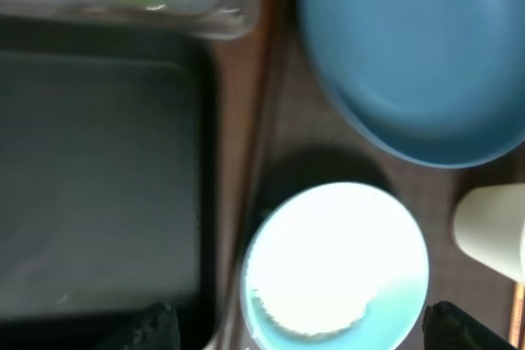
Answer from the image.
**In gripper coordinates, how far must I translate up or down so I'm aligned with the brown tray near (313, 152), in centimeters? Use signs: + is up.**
-4.1

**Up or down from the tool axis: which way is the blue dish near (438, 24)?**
up

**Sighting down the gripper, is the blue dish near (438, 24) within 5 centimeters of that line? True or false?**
false

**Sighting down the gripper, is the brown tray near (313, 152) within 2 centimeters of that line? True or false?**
false

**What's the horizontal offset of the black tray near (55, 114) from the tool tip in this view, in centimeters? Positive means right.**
-14.4

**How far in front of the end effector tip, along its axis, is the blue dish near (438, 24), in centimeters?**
26.6

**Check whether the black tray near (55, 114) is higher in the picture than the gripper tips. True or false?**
true

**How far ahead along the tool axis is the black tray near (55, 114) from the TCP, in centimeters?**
16.4

